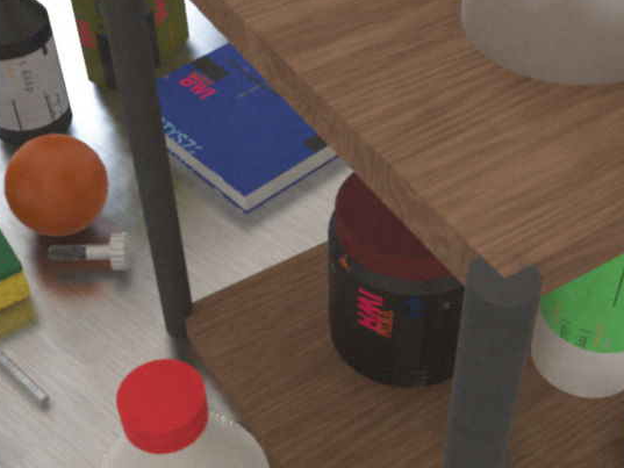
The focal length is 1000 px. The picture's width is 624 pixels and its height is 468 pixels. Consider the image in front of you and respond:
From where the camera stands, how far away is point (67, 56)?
0.810 meters

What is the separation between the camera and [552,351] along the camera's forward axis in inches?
21.26

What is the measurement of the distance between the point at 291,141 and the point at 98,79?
17.7 centimetres

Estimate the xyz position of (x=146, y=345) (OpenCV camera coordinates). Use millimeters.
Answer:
(-99, 67, 601)

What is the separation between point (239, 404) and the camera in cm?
55.5

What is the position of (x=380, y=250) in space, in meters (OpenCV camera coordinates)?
(0.033, 0.008, 0.488)

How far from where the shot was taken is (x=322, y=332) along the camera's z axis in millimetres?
584

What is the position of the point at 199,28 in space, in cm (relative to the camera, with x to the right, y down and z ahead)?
(-9.4, -17.2, 83.3)

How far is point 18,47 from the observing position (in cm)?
67.3

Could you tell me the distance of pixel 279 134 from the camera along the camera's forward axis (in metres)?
0.709

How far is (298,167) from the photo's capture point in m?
0.693

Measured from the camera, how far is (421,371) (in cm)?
53.8

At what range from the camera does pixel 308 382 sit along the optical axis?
560 mm
